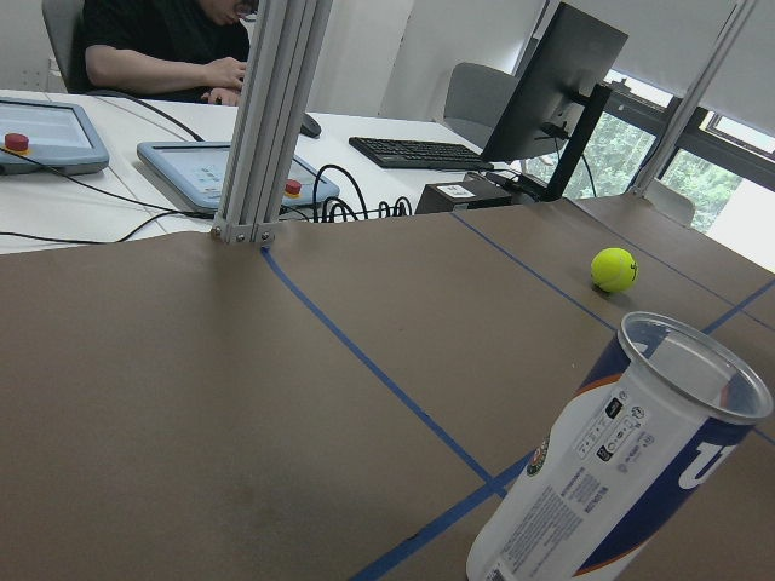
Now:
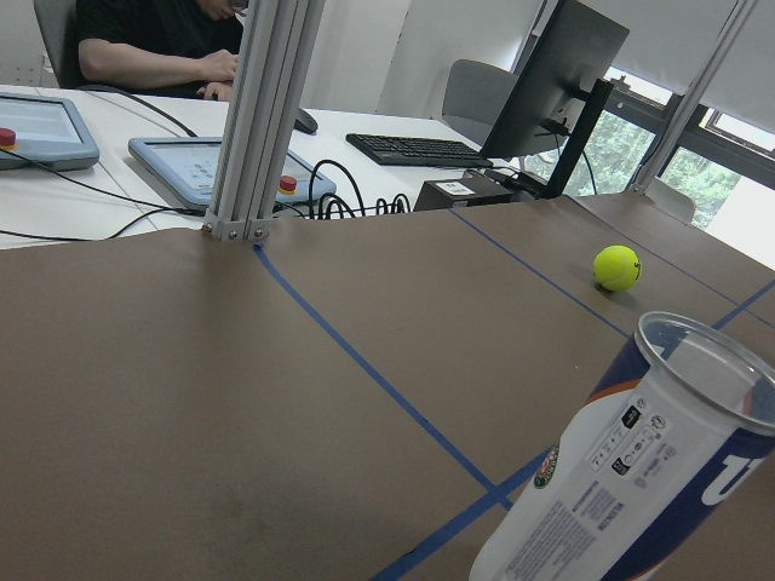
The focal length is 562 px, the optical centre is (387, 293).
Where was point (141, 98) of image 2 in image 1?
[148, 103]
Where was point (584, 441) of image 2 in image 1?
[572, 430]
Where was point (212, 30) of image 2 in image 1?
[216, 36]
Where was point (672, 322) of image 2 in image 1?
[653, 321]
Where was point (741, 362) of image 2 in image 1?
[718, 358]
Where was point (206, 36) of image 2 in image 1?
[211, 42]
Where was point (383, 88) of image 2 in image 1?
[385, 91]
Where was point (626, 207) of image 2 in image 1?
[625, 209]
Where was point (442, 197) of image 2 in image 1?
[443, 200]
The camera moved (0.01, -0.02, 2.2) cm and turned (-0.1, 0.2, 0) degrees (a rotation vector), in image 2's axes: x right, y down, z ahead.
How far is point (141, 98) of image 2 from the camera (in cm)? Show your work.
Same point in image 1: (148, 103)
Lens distortion: small
Corrected for the turn = (148, 103) rotated by (0.1, -0.2, 0) degrees = (146, 102)
Disparity in x = 146 - 141 = 5 px, too small to triangulate
Depth: about 113.7 cm
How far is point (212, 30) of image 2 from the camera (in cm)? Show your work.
Same point in image 1: (216, 36)
Lens distortion: small
Corrected for the turn = (216, 36) rotated by (0.1, -0.2, 0) degrees = (214, 35)
Disparity in y = 35 - 30 = 5 px, too small to triangulate
Depth: about 153.0 cm
